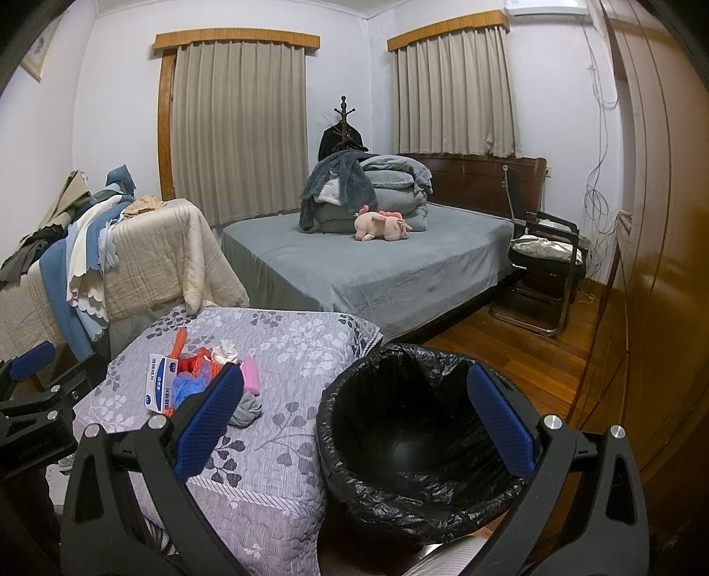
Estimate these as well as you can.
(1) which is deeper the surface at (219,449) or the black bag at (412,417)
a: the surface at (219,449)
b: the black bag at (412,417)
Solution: b
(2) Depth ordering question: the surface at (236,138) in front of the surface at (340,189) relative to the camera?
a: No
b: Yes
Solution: a
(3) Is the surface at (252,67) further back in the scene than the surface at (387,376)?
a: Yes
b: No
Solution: a
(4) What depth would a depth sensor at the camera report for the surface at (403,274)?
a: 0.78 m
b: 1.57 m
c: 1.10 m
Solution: c
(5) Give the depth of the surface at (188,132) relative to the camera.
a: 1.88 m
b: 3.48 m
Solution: a
